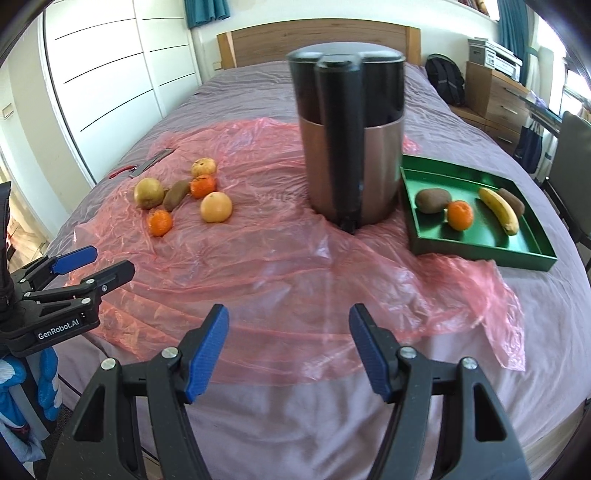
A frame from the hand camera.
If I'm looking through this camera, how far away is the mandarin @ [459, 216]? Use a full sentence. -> In camera coordinates, the mandarin @ [459, 216] has a depth of 24.5 centimetres.
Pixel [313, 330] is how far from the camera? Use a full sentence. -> Judging by eye, pixel [313, 330] is 20.5 centimetres from the camera.
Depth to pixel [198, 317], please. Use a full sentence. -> The camera's distance to pixel [198, 317] comes out to 22.7 centimetres.
